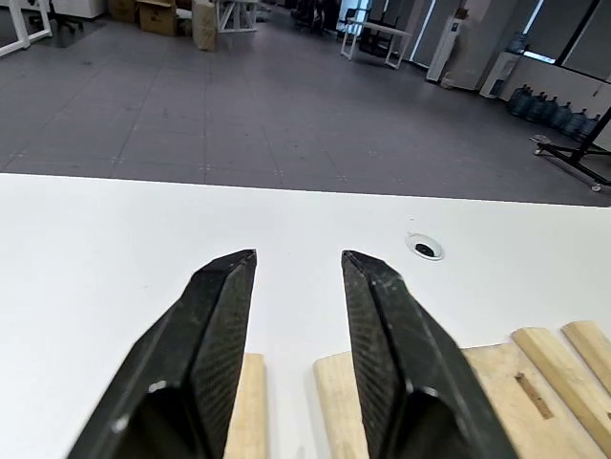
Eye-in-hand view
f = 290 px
Input: What's the camera depth reading for the point at 48,199 in centimeters? Reply in plain English.
Output: The range from the camera to the point at 48,199 is 34.2 cm.
Input: Need depth of the point at 517,332 from the camera. [centimeters] Reply in plain English.
Output: The depth of the point at 517,332 is 32.8 cm.
Input: Depth of the point at 39,377 from the viewer in centimeters? Reply in plain English.
Output: The depth of the point at 39,377 is 21.2 cm.
